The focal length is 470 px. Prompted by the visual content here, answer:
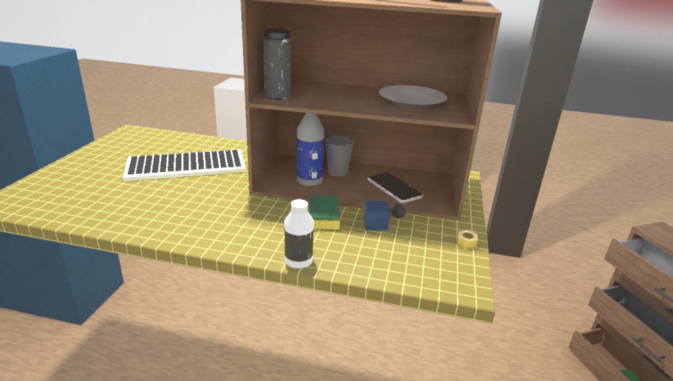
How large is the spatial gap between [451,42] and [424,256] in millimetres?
533

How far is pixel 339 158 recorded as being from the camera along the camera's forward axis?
1.199 meters

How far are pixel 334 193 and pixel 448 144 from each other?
0.344m

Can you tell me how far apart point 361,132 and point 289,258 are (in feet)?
1.649

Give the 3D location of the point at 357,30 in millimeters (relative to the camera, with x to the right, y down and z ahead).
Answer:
(52, -394, 1148)

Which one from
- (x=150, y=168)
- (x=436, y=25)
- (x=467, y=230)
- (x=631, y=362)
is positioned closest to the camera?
(x=467, y=230)

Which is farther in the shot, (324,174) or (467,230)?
(324,174)

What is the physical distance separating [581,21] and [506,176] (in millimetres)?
775

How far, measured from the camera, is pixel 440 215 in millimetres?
1079

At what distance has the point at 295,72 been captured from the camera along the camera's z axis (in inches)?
48.07

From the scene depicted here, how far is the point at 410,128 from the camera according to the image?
1.238m

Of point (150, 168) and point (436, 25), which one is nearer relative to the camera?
point (436, 25)

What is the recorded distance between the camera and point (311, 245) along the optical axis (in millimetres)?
883

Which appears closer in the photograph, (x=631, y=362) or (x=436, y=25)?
(x=436, y=25)

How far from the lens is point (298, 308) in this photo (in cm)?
212.3

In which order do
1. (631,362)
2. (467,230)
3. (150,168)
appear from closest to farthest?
(467,230) → (150,168) → (631,362)

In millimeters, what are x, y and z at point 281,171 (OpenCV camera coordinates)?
(-147, -50, 1239)

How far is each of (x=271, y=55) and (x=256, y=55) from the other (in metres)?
0.051

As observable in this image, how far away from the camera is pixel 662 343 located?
158.0 centimetres

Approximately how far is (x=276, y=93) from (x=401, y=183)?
0.390 metres

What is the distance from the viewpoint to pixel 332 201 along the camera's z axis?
3.498 ft

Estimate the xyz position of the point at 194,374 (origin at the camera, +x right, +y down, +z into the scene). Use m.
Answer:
(-0.539, 0.699, 1.775)

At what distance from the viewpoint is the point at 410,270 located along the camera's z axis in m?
0.900
